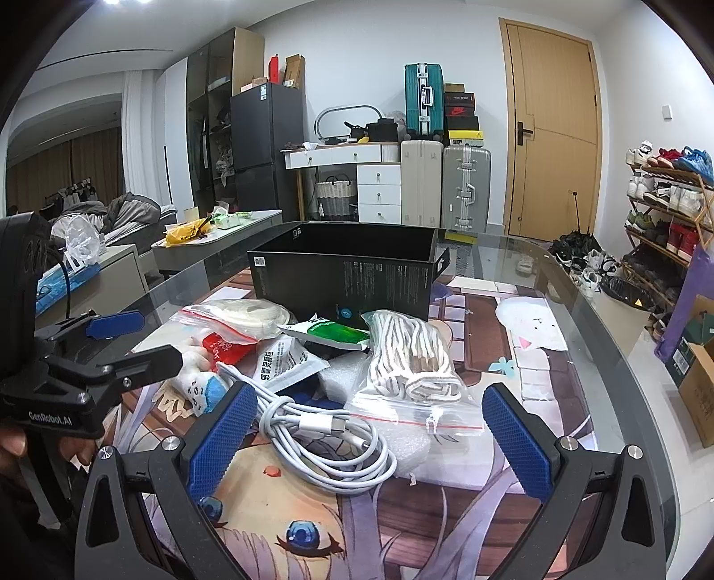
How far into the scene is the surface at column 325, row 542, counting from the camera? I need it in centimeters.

Maybe 9.8 cm.

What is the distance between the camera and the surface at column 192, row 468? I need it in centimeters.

Approximately 5.4 cm.

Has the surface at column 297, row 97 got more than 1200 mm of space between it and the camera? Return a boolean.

True

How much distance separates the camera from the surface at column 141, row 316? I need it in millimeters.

Around 181 mm.

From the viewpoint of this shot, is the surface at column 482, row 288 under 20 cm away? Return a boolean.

False

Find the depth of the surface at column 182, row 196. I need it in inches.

Somewhere near 98.6 in.

